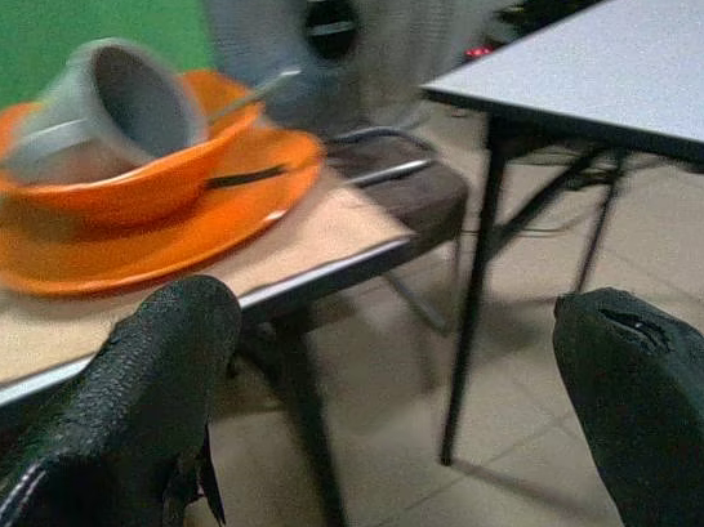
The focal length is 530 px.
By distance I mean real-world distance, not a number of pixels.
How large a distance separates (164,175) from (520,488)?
822mm

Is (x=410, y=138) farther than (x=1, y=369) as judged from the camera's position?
Yes

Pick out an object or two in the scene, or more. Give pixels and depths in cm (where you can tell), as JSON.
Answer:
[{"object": "small side table", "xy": [324, 241], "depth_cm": 32.5}, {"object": "grey cup", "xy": [110, 106]}, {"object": "orange bowl", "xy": [129, 170], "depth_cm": 30.0}, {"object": "orange plate", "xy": [156, 227], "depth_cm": 34.0}]

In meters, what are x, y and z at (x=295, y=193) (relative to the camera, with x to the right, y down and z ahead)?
(-0.037, -0.046, 0.348)

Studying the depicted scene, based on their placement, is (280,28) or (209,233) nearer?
(209,233)

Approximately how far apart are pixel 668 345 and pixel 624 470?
0.020 meters

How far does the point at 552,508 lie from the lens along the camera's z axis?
853mm

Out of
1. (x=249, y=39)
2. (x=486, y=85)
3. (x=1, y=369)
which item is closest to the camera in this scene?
(x=1, y=369)

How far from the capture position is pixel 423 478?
909 mm

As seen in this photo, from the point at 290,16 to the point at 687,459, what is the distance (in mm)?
879

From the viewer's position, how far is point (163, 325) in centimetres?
7.6

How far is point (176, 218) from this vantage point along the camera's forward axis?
347mm

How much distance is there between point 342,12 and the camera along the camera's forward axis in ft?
2.791

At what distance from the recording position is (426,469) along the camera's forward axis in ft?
3.021

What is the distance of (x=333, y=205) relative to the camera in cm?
35.8

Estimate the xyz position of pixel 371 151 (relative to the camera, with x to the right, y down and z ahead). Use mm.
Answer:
(38, -218, 1020)

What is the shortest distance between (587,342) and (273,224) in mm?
274

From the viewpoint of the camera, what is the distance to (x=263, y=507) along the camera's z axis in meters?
0.889
